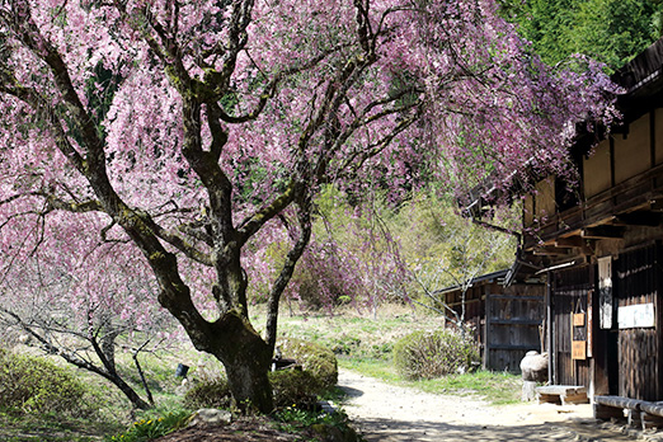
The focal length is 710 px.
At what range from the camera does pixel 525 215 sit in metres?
16.7

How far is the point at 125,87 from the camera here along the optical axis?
1153 cm

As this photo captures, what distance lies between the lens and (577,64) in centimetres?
980

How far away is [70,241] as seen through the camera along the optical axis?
11.8 m

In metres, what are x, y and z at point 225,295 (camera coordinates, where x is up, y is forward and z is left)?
(-0.99, 9.43, 1.41)

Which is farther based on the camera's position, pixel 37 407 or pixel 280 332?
pixel 280 332

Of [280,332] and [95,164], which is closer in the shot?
[95,164]

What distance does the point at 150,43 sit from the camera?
31.4 ft

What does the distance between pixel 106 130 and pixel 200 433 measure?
6.76m

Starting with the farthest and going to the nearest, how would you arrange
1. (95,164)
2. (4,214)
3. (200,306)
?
(200,306)
(4,214)
(95,164)

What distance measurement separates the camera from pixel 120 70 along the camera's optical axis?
1218cm

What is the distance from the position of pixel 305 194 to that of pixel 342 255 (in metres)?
2.08

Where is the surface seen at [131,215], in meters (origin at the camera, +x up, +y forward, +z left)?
(0.07, 8.96, 2.53)

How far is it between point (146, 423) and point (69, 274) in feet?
13.3

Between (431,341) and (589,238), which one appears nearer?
(589,238)

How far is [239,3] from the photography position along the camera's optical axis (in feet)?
33.0

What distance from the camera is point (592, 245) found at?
13.1 metres

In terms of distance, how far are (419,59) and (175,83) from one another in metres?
3.28

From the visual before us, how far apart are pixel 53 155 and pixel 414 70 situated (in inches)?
208

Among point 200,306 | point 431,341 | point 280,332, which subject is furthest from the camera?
point 280,332

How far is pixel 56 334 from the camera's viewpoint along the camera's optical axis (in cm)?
1376

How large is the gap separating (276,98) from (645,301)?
6.46 meters

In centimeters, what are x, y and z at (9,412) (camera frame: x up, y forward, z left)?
(-325, 1201, 548)
